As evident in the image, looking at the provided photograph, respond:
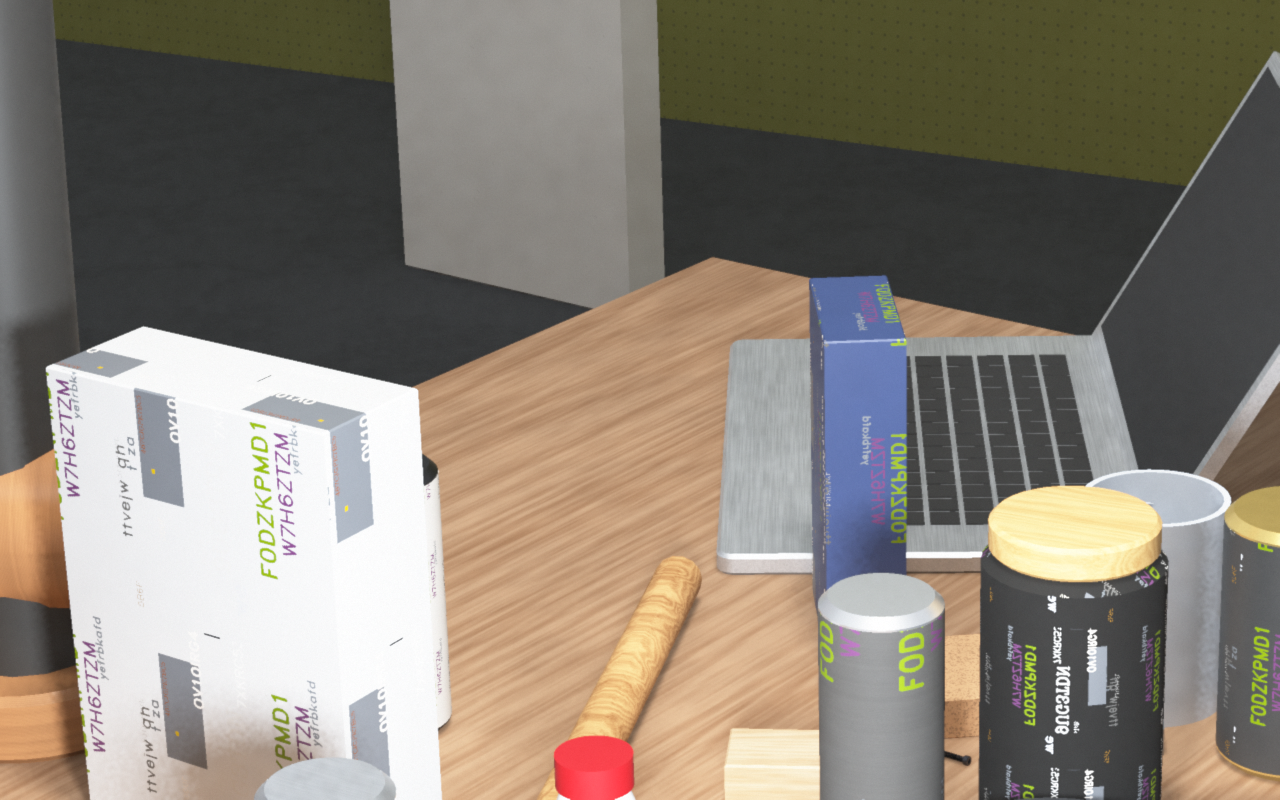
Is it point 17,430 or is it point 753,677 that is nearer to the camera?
point 17,430

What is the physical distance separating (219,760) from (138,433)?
0.493 ft

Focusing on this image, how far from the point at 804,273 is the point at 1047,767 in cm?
286.0

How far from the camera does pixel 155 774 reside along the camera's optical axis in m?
1.406

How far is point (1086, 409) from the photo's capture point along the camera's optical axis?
1.850 meters

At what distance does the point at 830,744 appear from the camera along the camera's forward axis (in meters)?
1.327

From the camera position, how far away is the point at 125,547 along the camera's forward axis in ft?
4.497

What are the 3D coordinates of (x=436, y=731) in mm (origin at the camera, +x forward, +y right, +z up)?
(1381, -89, -145)

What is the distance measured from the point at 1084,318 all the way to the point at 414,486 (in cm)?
273.2

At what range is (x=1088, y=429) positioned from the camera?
182.0cm

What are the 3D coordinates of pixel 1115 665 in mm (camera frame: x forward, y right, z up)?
(1326, 200, -112)

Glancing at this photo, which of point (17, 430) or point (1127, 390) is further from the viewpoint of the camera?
point (1127, 390)

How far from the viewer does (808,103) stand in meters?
4.776

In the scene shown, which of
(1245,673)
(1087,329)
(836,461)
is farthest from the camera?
(1087,329)

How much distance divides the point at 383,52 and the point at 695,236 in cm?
100.8

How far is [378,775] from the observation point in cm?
117.9

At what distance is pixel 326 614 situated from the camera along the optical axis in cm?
131.0
